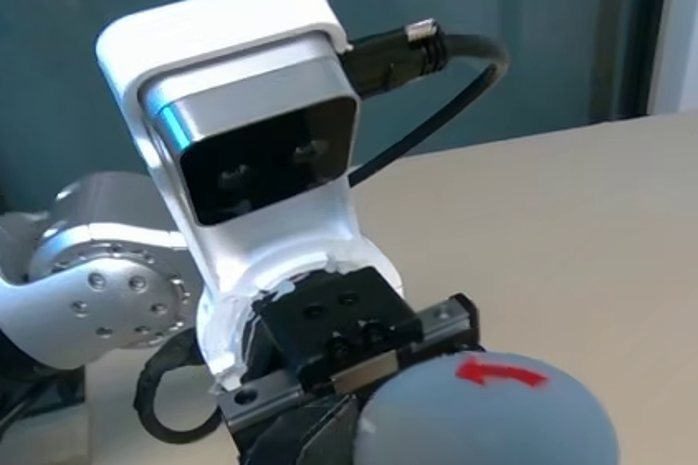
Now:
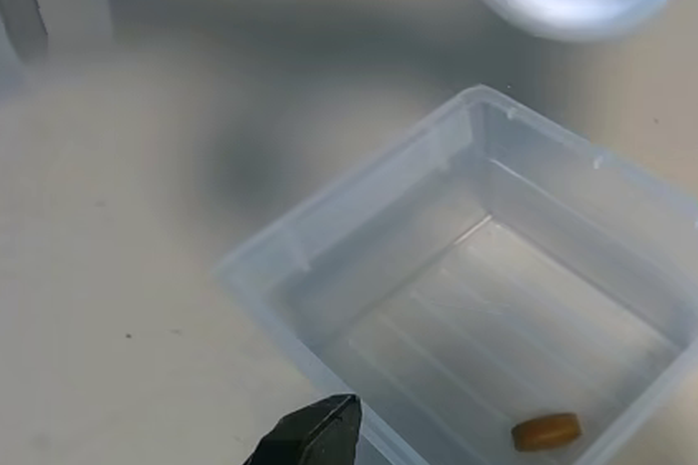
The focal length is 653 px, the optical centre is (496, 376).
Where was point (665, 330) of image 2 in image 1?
out of view
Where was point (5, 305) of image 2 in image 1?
out of view
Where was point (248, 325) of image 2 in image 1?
out of view
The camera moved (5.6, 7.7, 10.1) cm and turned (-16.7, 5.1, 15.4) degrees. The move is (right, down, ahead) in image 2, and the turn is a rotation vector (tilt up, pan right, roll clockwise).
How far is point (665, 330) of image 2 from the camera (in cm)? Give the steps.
Same point in image 1: out of view, so can't triangulate
Depth ≈ 22.1 cm
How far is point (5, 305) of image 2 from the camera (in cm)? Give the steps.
Same point in image 1: out of view, so can't triangulate
Depth ≈ 25.7 cm
